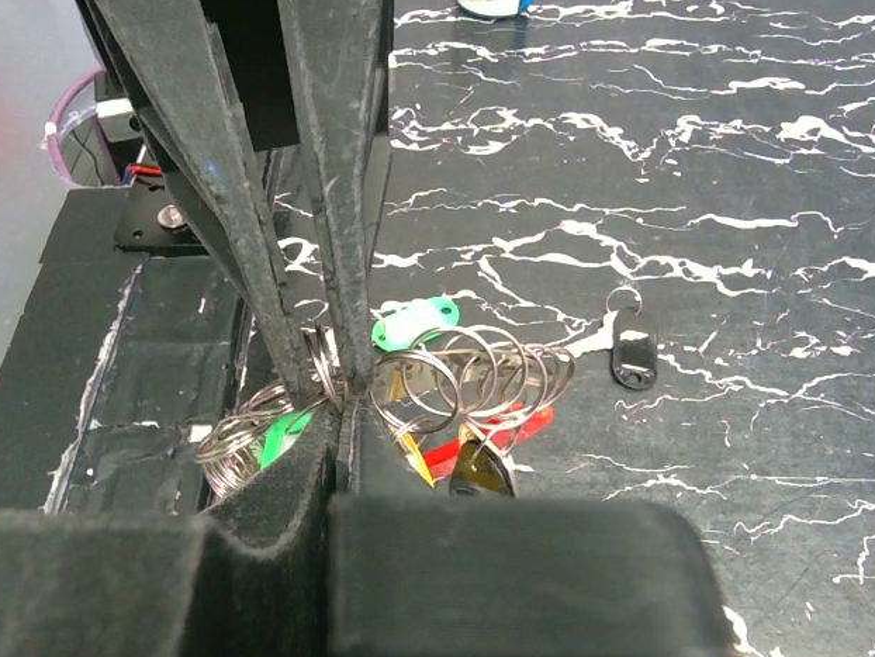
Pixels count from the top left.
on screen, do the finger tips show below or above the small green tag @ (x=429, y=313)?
below
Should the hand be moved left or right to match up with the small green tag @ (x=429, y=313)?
right
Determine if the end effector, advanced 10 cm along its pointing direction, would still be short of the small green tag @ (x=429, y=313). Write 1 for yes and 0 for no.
1
